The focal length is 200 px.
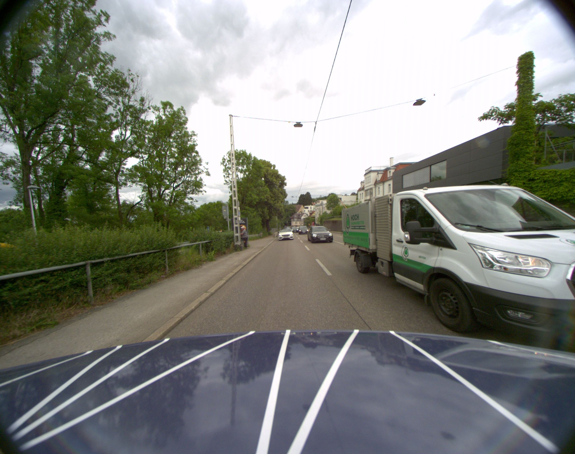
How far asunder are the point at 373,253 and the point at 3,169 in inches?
1460

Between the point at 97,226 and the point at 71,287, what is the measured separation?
1023 inches

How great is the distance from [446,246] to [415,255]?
469 millimetres

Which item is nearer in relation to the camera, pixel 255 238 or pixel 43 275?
pixel 43 275

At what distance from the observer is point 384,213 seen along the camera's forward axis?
4.66 metres

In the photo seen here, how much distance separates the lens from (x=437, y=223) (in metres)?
4.85

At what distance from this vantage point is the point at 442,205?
166 inches

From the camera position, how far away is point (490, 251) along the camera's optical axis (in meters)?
2.98

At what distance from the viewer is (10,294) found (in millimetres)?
2953

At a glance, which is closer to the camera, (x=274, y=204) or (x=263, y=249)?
(x=263, y=249)

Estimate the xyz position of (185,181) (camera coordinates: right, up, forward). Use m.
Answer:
(-14.06, 6.51, 27.52)

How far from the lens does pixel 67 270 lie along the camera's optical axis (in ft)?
12.1

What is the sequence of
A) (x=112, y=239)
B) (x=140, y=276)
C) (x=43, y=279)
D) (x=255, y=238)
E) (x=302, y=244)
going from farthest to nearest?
(x=255, y=238), (x=302, y=244), (x=140, y=276), (x=112, y=239), (x=43, y=279)

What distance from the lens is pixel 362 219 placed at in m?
5.98

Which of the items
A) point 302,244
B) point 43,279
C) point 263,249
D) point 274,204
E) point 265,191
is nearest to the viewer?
point 43,279

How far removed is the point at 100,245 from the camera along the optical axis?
456 cm

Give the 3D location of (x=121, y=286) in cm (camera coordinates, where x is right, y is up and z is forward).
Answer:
(-406, -138, 491)

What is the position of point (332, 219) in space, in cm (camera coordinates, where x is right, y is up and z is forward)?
(1294, 301, 5986)

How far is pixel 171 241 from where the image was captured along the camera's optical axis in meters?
6.70

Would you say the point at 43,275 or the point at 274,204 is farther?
the point at 274,204

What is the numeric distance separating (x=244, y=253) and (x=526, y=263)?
38.7ft

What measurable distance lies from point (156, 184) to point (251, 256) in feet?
68.3

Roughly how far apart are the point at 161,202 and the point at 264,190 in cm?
1455
